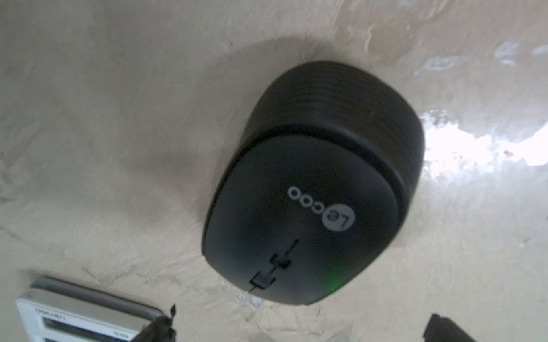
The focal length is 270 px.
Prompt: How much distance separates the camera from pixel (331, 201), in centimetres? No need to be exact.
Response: Looks like 7 centimetres.

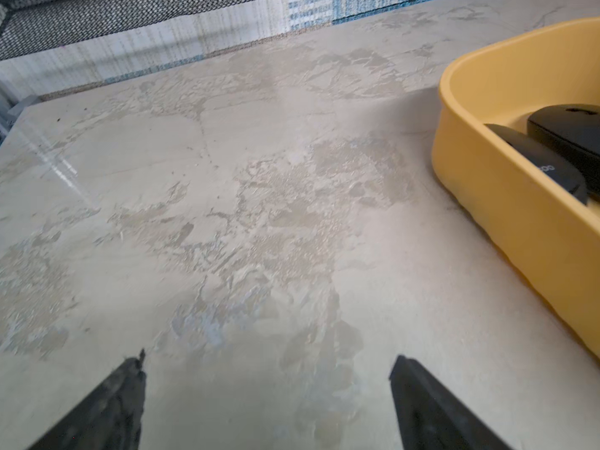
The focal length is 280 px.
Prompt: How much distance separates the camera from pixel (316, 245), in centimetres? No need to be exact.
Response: Looks like 20 centimetres.

